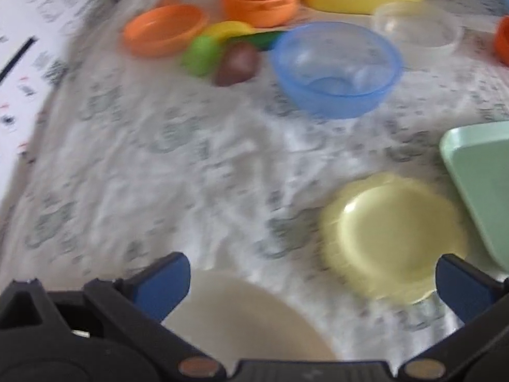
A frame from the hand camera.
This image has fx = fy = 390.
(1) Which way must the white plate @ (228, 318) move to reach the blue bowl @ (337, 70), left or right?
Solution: right
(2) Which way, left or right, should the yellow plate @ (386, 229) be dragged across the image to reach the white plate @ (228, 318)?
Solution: left
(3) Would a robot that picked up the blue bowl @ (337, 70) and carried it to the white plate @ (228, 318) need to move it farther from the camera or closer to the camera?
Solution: closer
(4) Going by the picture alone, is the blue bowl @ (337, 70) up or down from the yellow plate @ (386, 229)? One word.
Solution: up
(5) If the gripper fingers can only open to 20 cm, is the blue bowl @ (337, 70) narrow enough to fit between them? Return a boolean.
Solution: true
